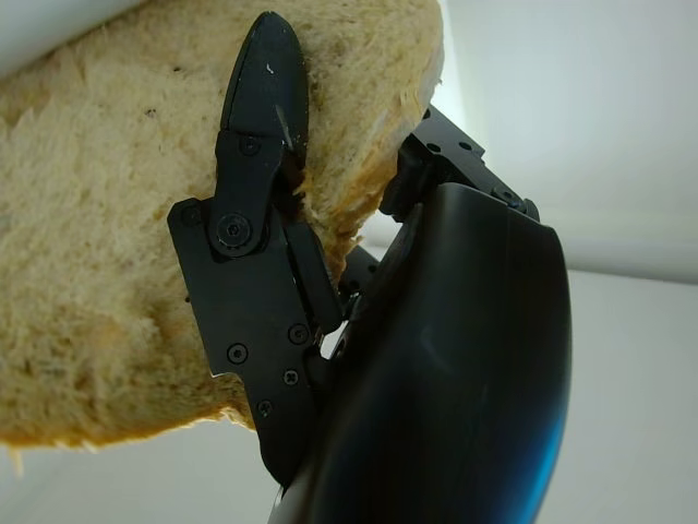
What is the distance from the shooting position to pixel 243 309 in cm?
7.8
